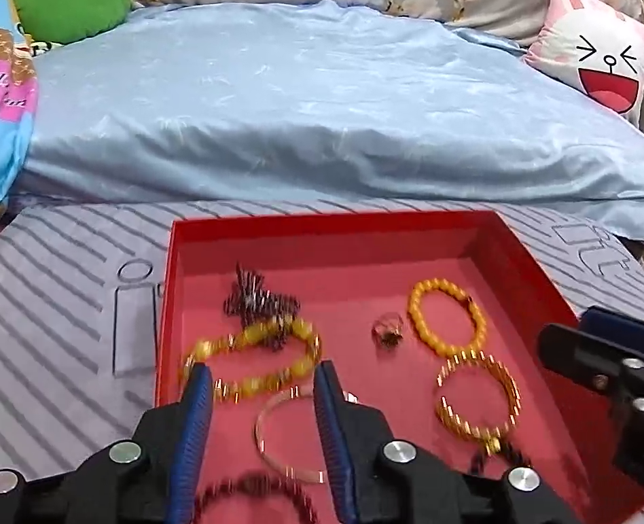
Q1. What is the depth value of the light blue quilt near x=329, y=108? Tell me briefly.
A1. Seen from the camera, the light blue quilt near x=329, y=108 lies at a depth of 46.3cm.

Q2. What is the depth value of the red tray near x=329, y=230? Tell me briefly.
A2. Seen from the camera, the red tray near x=329, y=230 lies at a depth of 28.3cm.

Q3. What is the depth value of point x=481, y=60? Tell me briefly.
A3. Seen from the camera, point x=481, y=60 lies at a depth of 87.0cm.

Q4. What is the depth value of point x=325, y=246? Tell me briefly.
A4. Seen from the camera, point x=325, y=246 lies at a depth of 29.0cm.

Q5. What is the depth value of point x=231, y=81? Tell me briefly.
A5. Seen from the camera, point x=231, y=81 lies at a depth of 50.5cm.

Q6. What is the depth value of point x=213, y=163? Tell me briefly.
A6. Seen from the camera, point x=213, y=163 lies at a depth of 41.7cm.

